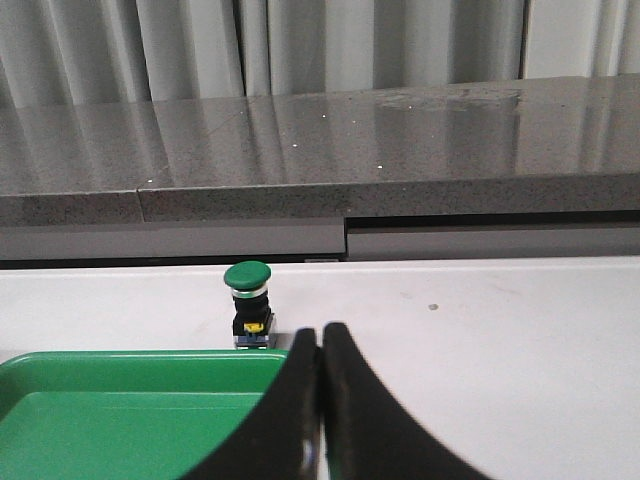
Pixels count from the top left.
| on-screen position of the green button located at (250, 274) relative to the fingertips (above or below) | above |
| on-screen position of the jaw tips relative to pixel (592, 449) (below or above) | above |
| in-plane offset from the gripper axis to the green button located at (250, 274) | left 2.3 inches; down 4.1 inches |
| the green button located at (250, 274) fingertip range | 11.3 inches |
